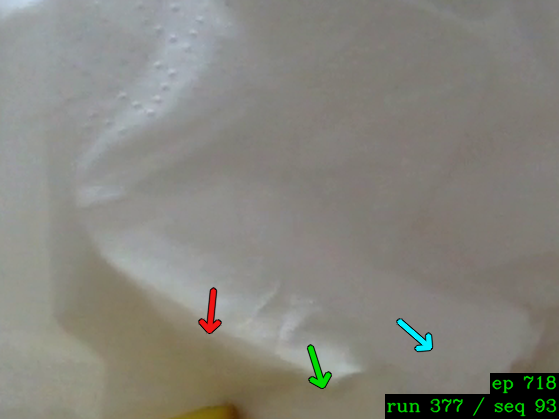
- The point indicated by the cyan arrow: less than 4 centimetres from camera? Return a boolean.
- False
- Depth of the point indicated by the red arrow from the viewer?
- Roughly 8.4 centimetres
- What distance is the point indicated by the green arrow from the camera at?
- Roughly 7.9 centimetres
